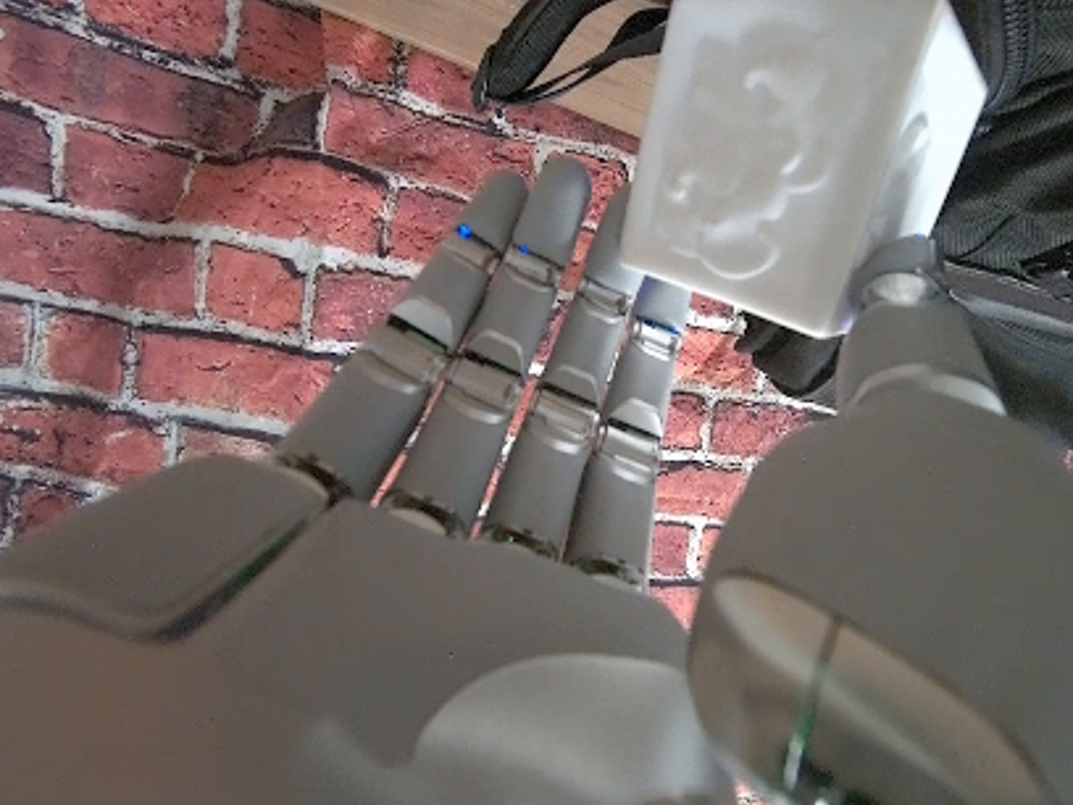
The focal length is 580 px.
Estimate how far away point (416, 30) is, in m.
0.466
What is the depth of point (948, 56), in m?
0.094
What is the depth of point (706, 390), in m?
0.647
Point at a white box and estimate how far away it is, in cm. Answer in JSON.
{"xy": [808, 132], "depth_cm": 9.9}
